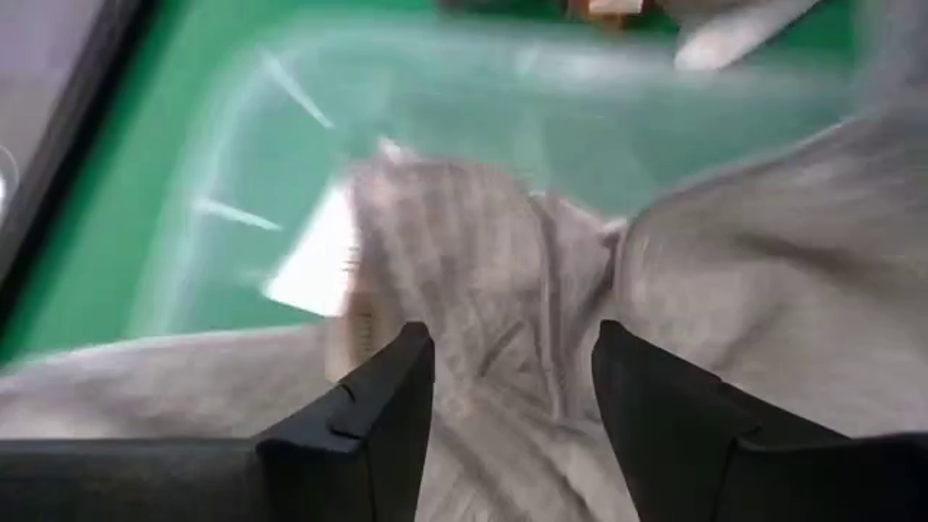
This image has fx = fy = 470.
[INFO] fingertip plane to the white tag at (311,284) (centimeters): 15
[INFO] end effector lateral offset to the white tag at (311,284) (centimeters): 10 to the left
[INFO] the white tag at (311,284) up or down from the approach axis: down
